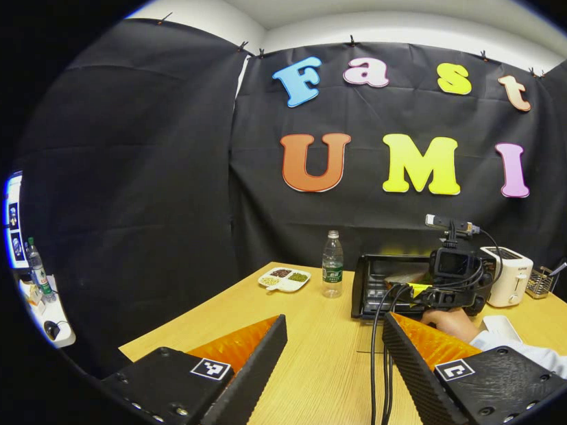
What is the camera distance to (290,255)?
99.4 cm

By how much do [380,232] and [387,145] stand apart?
0.440 m

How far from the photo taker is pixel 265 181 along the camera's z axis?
3.341 ft

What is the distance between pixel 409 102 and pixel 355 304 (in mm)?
1013

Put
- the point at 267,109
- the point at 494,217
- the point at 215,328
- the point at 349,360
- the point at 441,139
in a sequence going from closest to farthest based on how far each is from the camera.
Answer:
the point at 349,360, the point at 215,328, the point at 494,217, the point at 441,139, the point at 267,109

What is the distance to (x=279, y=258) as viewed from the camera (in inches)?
40.20

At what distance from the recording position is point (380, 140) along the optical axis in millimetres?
853

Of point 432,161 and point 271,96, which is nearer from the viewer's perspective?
point 432,161

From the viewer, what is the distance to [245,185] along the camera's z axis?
1.045 meters

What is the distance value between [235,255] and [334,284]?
2.021ft

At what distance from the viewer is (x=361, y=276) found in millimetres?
435

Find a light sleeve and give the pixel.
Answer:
(537,354)

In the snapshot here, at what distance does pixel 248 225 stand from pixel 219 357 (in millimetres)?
983

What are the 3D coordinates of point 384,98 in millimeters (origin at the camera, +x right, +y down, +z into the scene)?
(441, -638, 838)

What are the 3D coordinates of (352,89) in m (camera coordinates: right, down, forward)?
(0.294, -0.700, 0.888)

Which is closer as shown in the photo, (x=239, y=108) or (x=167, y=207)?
(x=167, y=207)

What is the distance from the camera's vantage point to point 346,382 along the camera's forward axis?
25.4 cm

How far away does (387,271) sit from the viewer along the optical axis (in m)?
0.426
